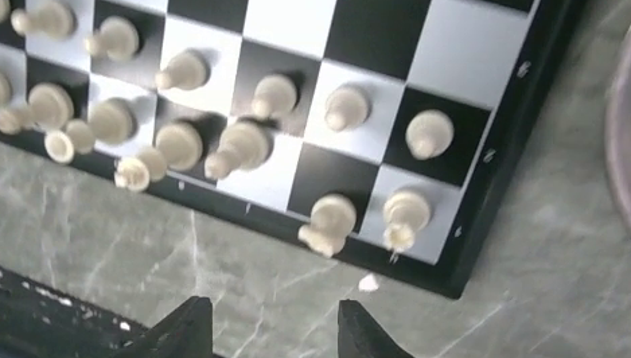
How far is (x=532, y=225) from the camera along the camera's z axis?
0.235 meters

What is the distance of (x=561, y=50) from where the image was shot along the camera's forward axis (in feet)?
0.653

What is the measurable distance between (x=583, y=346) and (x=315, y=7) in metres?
0.178

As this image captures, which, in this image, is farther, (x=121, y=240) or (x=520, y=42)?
(x=121, y=240)

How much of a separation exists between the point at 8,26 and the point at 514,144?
8.26 inches

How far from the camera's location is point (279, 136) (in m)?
0.232

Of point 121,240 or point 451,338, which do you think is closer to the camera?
point 451,338

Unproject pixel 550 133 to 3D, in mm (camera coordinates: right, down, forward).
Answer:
(87, -16, 223)

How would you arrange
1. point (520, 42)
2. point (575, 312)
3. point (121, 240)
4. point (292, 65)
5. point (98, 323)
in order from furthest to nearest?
point (98, 323)
point (121, 240)
point (575, 312)
point (292, 65)
point (520, 42)

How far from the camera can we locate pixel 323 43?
0.216 metres

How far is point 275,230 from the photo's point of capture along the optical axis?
0.246 metres

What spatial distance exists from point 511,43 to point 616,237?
0.089 m

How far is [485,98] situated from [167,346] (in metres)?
0.149

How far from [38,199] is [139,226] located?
59 mm

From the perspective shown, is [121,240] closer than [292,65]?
No

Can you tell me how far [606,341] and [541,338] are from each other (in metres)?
0.025

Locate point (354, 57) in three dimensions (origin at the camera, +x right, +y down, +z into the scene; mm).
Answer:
(14, -43, 215)

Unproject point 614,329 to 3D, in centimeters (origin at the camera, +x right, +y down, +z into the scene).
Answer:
(12.4, 6.2, 24.1)

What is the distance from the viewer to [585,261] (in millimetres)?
234

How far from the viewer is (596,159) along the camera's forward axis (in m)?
0.221

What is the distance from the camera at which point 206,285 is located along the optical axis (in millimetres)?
287

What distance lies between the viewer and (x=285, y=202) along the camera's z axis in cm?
24.1

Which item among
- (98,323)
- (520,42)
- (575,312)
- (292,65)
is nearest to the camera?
(520,42)
